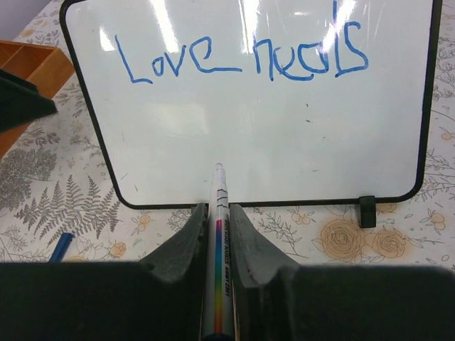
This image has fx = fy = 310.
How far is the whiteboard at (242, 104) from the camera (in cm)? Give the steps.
Real span ≈ 29.7 cm
Endpoints: (87, 104), (429, 104)
Span in pixels = 429 - 87 = 342 px
Distance from the camera = focal length · real span / span in pixels = 310 · 29.7 / 342 = 26.9 cm
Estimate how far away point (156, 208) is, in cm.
33.3
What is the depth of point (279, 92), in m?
0.248
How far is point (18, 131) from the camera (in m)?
0.483
